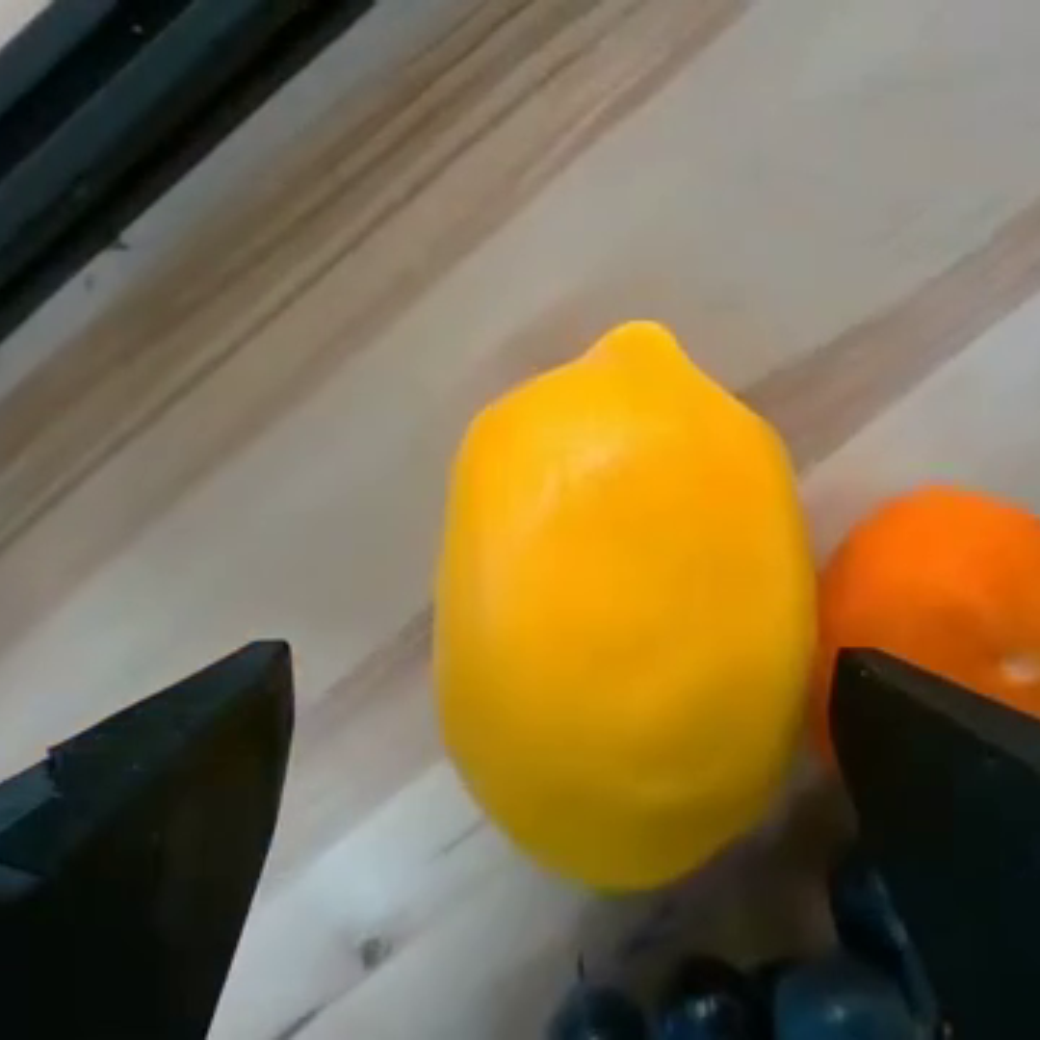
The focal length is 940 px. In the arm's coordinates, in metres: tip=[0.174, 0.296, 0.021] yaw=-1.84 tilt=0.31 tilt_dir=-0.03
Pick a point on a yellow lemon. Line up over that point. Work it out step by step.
Yellow lemon: pixel (628, 602)
Going straight down, the gripper lands at: (584, 692)
Gap right in the image: about 0.005 m
Gap up in the image: about 0.012 m
Image right, in the arm's axes = (cos(yaw), sin(yaw)) = (cos(-1.84), sin(-1.84)) = (-0.266, -0.964)
Image up, in the arm's axes = (-sin(yaw), cos(yaw)) = (0.964, -0.266)
Move = gap right * image right + gap up * image up = 0.005 * (-0.266, -0.964) + 0.012 * (0.964, -0.266) = (0.010, -0.008) m
New position = tip + move = (0.174, 0.296) + (0.010, -0.008) = (0.184, 0.288) m
Length of the move = sqrt(0.010^2 + (-0.008)^2) = 0.013 m
Lined up already (within 0.02 m)? 0.013 < 0.02, so yes
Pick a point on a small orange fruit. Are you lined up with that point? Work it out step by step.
Small orange fruit: pixel (975, 608)
Going straight down, the gripper lands at: (584, 692)
Gap right in the image: about 0.048 m
Gap up in the image: about 0.009 m
Image right, in the arm's axes = (cos(yaw), sin(yaw)) = (cos(-1.84), sin(-1.84)) = (-0.266, -0.964)
Image up, in the arm's axes = (-sin(yaw), cos(yaw)) = (0.964, -0.266)
Move = gap right * image right + gap up * image up = 0.048 * (-0.266, -0.964) + 0.009 * (0.964, -0.266) = (-0.004, -0.049) m
New position = tip + move = (0.174, 0.296) + (-0.004, -0.049) = (0.170, 0.247) m
Length of the move = sqrt((-0.004)^2 + (-0.049)^2) = 0.049 m
Lined up (within 0.02 m)? 0.049 >= 0.02, so no
